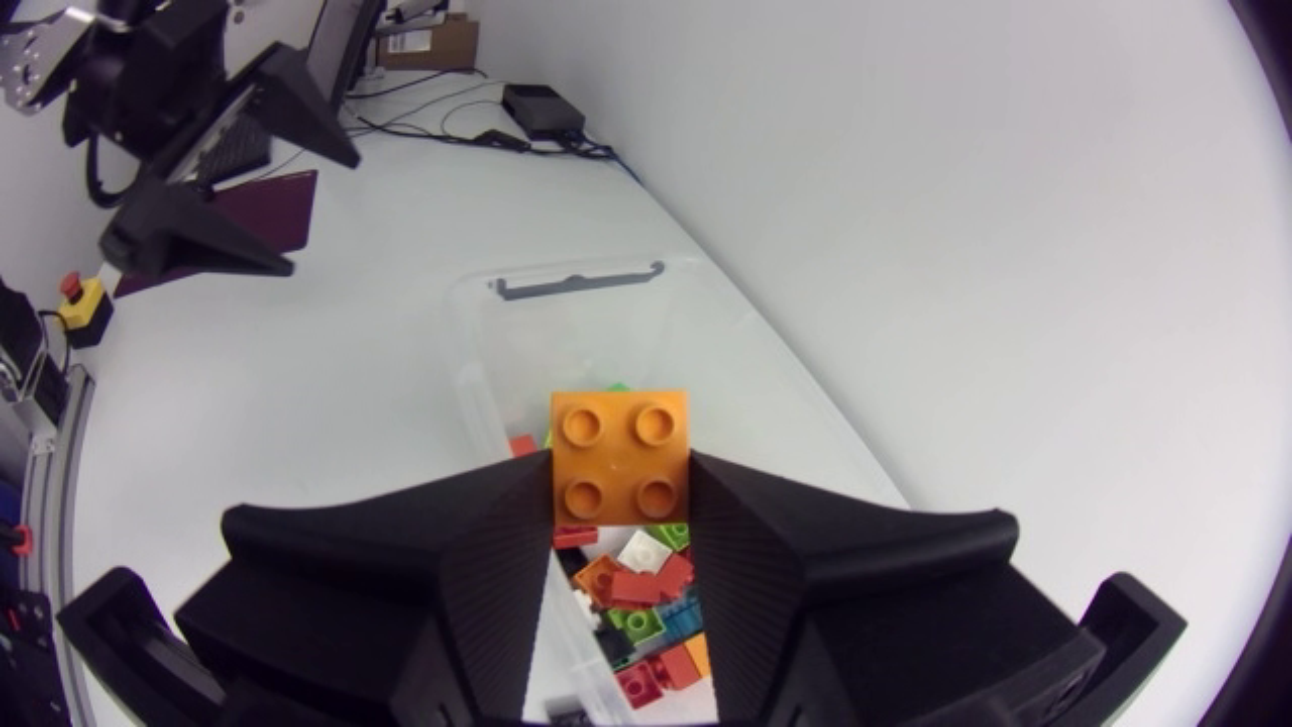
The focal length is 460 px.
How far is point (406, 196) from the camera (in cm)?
61.3
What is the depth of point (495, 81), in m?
1.121
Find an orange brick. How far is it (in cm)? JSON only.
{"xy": [620, 445], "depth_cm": 10.0}
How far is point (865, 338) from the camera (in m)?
0.479
